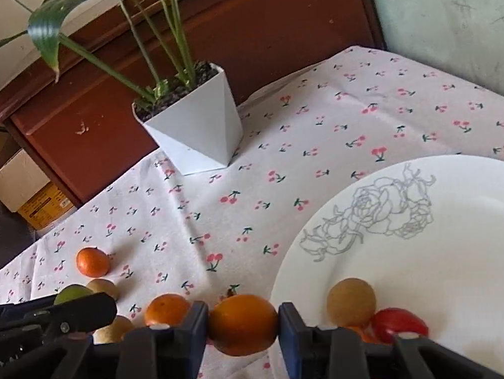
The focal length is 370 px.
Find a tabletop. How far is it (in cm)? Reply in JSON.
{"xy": [346, 126], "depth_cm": 32.3}
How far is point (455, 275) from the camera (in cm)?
18.5
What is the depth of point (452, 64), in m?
0.344
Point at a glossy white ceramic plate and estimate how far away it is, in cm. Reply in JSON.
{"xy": [497, 247], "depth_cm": 18.1}
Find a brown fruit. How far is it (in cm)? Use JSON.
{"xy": [351, 302], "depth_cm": 18.1}
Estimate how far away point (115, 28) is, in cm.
31.7
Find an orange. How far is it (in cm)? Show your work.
Pixel: (242, 325)
Edge pixels: (242, 294), (242, 356)
Apparent span = 356 - 294 = 62 px
Actual span ≈ 2.3 cm
Depth = focal length · actual span / apparent span = 370 · 2.3 / 62 = 13.7 cm
